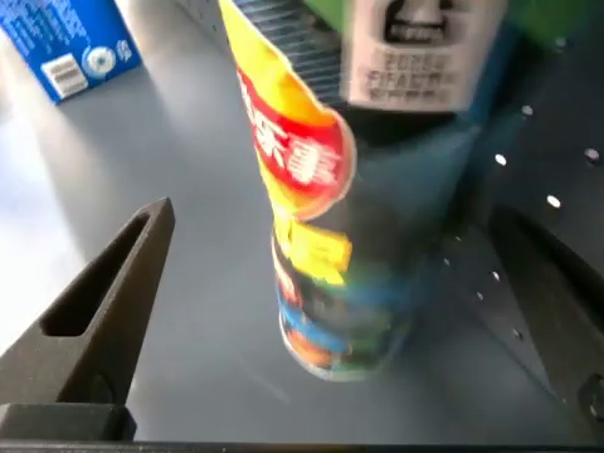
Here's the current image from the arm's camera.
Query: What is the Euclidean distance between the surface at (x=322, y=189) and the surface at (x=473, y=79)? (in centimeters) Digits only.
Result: 3.9
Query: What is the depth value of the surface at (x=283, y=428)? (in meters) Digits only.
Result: 0.211
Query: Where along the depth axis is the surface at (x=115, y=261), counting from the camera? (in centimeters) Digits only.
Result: 9.6
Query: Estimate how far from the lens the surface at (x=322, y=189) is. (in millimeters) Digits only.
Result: 98
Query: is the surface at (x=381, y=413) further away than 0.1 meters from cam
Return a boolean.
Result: True
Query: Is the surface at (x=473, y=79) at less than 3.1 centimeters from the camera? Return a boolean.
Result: False
